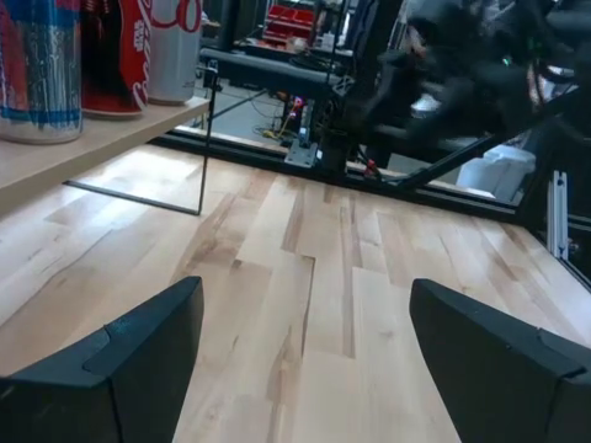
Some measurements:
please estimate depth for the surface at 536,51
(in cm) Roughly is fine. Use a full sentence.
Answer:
The distance from the camera to the surface at 536,51 is 37cm.
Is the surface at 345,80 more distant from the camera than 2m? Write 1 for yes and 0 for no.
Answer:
0
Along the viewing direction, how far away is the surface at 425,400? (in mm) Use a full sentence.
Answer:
The surface at 425,400 appears at a camera distance of 313mm.
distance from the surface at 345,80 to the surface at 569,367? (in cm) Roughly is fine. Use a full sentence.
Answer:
The distance separating the surface at 345,80 and the surface at 569,367 is roughly 66cm.
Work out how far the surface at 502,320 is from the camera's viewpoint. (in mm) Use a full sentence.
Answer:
The surface at 502,320 sits 80mm from the camera.
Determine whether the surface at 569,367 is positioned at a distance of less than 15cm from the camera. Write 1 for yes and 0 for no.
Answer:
1
